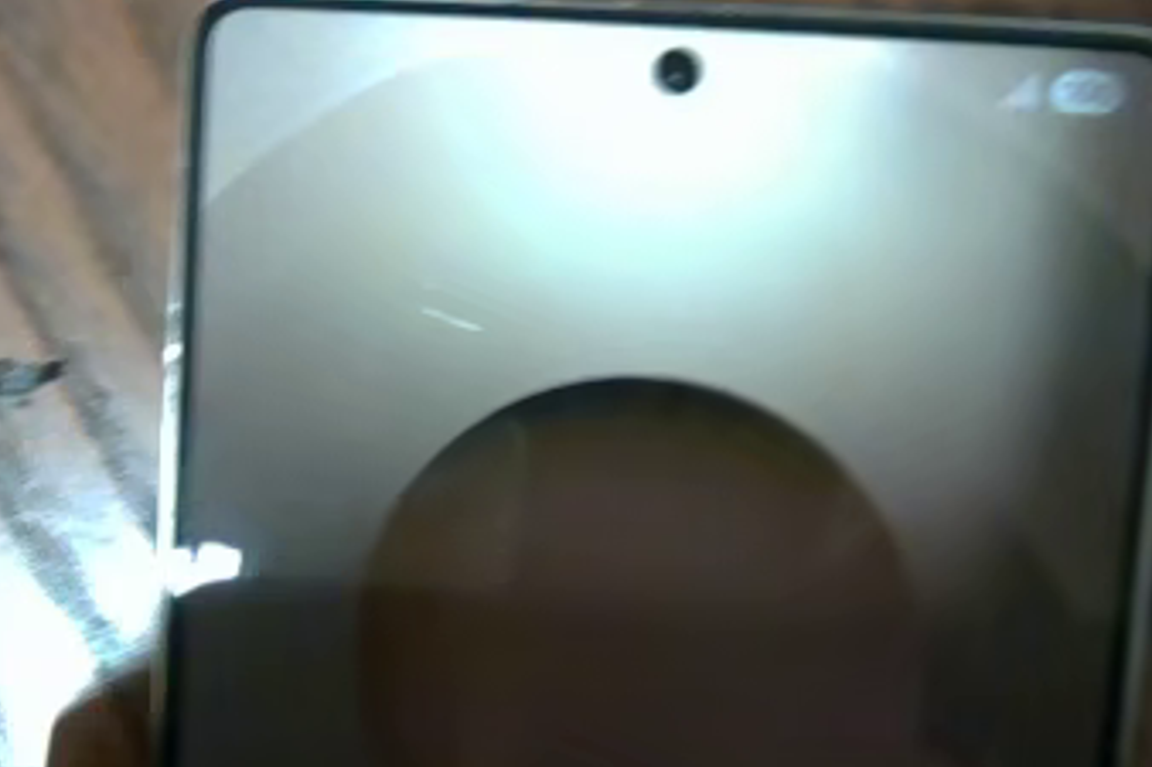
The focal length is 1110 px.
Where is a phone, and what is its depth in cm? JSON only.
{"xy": [683, 288], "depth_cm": 8.9}
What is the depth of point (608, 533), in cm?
9.2
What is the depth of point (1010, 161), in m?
0.087
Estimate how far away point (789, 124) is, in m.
0.087
